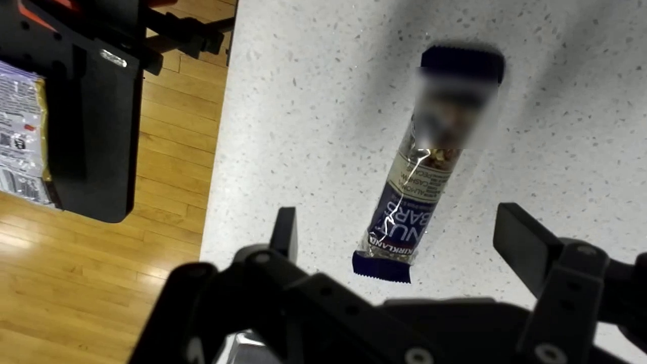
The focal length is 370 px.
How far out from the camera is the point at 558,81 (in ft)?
0.673

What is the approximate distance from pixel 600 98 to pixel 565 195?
63 mm

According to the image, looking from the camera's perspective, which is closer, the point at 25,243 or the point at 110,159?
the point at 110,159

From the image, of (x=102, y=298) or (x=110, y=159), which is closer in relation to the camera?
(x=110, y=159)

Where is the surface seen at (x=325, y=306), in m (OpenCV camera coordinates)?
(0.000, 0.029, 0.087)

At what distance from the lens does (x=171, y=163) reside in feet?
4.431

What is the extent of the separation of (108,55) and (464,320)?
0.942ft

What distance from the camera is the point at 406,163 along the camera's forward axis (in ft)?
0.734

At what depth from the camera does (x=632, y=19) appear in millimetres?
188

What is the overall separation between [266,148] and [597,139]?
0.200 meters

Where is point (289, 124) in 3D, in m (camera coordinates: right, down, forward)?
(-0.023, -0.037, 0.234)

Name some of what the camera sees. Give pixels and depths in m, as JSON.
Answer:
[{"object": "nut bar", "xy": [407, 211], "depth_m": 0.232}]

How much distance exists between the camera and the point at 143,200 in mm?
1431

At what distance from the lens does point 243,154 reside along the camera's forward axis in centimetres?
24.7

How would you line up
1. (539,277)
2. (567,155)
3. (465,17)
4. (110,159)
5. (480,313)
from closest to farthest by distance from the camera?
(480,313) < (539,277) < (465,17) < (567,155) < (110,159)

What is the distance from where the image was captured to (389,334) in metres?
0.076

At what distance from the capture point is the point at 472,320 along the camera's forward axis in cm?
9.1

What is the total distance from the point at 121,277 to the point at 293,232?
1.750 metres
